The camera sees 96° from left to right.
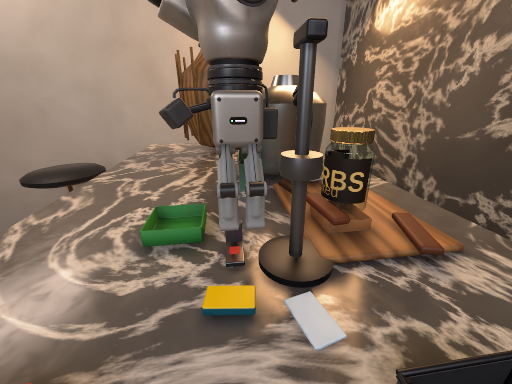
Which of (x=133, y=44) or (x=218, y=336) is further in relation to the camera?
(x=133, y=44)

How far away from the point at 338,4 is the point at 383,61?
714 millimetres

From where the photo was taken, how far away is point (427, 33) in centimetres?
105.5

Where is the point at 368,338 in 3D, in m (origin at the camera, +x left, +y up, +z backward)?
(-0.113, -0.148, -0.233)

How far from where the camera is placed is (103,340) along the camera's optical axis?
0.234 metres

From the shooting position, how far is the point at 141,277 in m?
0.318

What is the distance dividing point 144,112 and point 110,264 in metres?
1.716

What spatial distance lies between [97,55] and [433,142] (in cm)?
210.9

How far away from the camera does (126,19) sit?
1.556 metres

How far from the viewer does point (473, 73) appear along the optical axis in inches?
34.37

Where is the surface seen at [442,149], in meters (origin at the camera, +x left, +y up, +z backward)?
(-0.816, 0.186, -1.015)

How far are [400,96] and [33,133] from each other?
2.469m

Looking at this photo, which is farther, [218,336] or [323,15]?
[323,15]

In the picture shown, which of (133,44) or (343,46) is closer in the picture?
(133,44)

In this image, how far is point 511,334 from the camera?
0.775ft

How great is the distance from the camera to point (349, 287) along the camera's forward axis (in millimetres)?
298

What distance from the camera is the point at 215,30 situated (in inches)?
8.73

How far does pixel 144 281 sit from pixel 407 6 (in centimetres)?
162.2

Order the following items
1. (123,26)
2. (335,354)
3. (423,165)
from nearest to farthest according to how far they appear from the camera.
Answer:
1. (335,354)
2. (423,165)
3. (123,26)

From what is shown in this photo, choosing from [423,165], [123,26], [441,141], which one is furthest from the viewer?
[123,26]

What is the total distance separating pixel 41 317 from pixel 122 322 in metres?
0.095

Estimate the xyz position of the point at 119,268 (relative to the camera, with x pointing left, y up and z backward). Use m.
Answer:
(0.198, -0.111, -0.336)

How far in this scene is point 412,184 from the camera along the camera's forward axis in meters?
1.189
